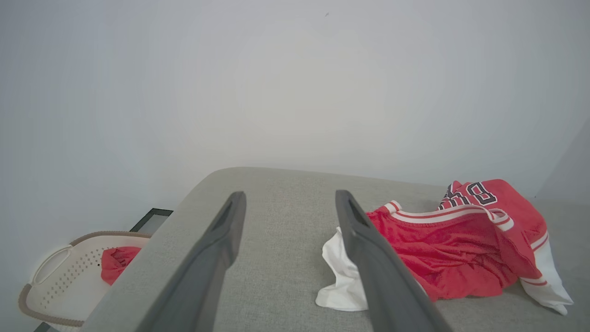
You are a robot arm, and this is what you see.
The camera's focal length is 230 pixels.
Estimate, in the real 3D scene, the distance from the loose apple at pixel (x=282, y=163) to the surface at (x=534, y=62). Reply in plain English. This photo doesn't show any loose apple.
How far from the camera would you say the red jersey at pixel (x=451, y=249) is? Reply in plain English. The distance from the camera to the red jersey at pixel (x=451, y=249) is 27.9 cm.
